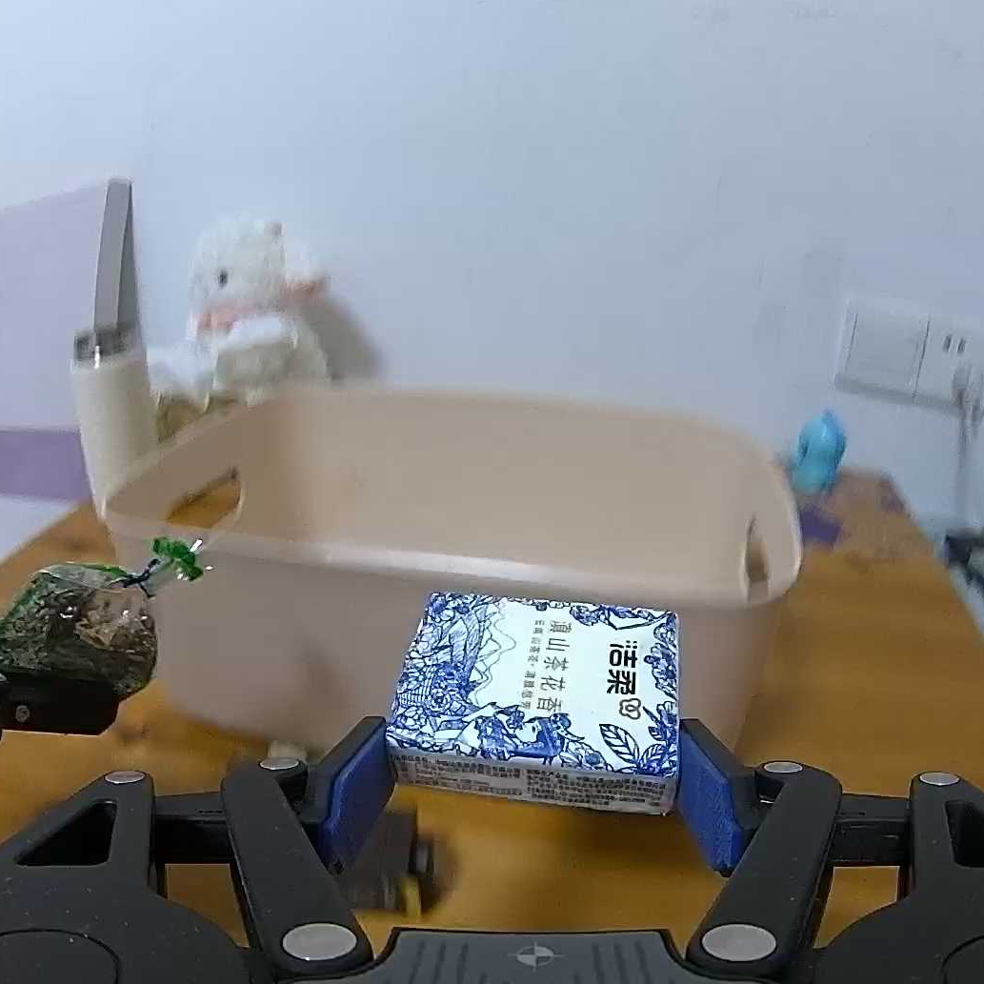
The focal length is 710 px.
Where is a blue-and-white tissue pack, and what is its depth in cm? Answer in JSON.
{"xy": [539, 693], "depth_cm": 13.7}
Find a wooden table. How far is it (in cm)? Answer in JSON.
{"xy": [873, 646], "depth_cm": 41.5}
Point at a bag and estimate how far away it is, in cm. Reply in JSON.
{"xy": [72, 632], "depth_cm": 18.4}
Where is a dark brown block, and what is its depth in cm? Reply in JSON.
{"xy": [396, 865], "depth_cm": 23.4}
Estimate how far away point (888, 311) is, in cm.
60.3
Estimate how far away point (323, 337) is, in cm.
71.5
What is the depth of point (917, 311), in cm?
59.6
